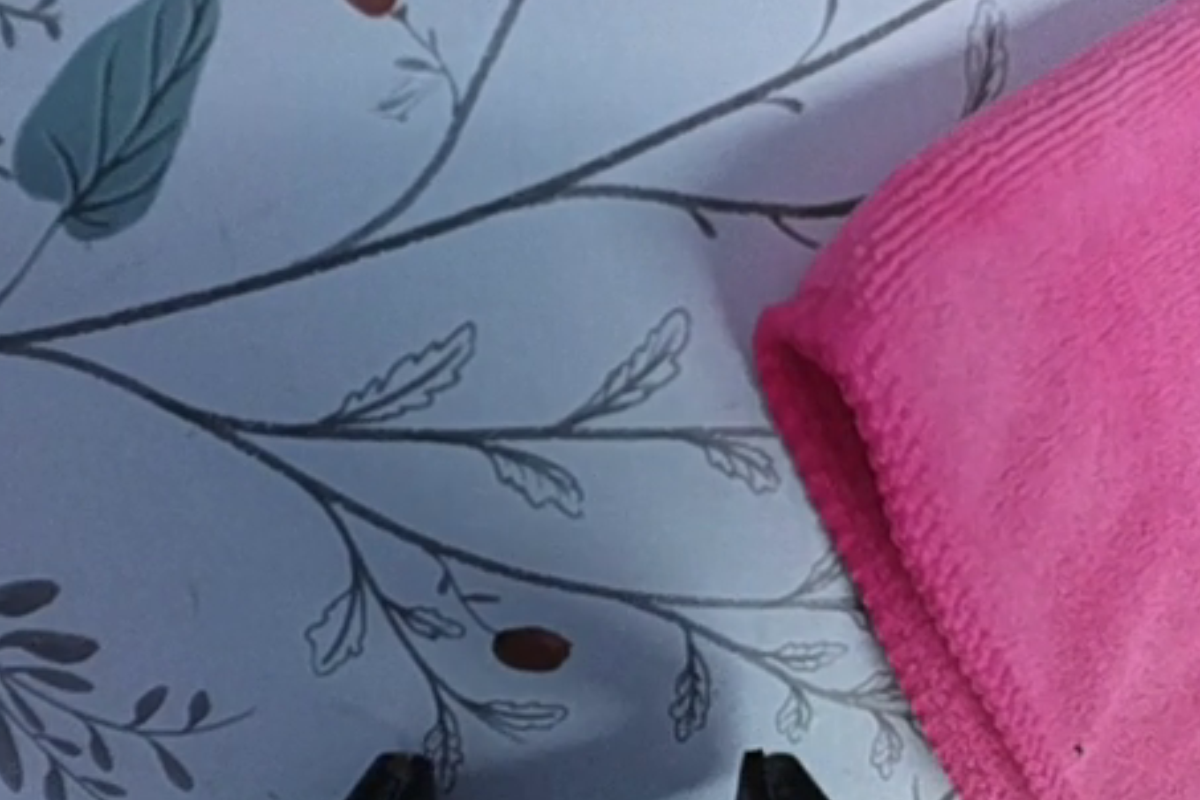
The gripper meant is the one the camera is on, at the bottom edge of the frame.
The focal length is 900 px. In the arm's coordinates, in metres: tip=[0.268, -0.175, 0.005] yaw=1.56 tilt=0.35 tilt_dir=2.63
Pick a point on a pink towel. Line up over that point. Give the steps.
Pink towel: at (1103, 382)
Spot straight below the gripper: (582, 775)
Gap right in the image ≈ 0.058 m
Gap up in the image ≈ 0.047 m
Image right, in the arm's axes = (cos(yaw), sin(yaw)) = (cos(1.56), sin(1.56)) = (0.011, 1.000)
Image up, in the arm's axes = (-sin(yaw), cos(yaw)) = (-1.000, 0.011)
Move = gap right × image right + gap up × image up = 0.058 × (0.011, 1.000) + 0.047 × (-1.000, 0.011) = (-0.046, 0.059) m
Goal = tip + move = (0.268, -0.175) + (-0.046, 0.059) = (0.222, -0.116) m
Distance to move = √((-0.046)² + 0.059²) = 0.075 m
Lined up before moving (within 0.02 m)? 0.075 ≥ 0.02, so no
